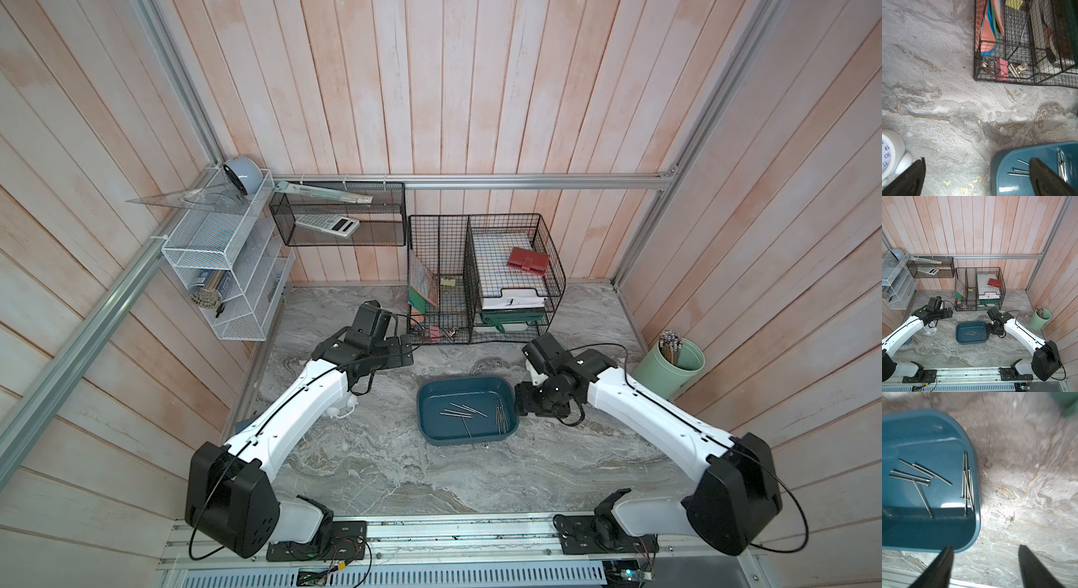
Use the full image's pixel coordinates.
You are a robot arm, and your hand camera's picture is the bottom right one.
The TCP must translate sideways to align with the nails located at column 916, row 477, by 5.4 in left.
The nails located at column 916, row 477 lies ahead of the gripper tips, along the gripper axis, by 5.1 in.
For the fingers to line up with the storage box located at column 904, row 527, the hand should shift 6.6 in left.
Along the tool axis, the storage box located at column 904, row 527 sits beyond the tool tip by 3.8 in.
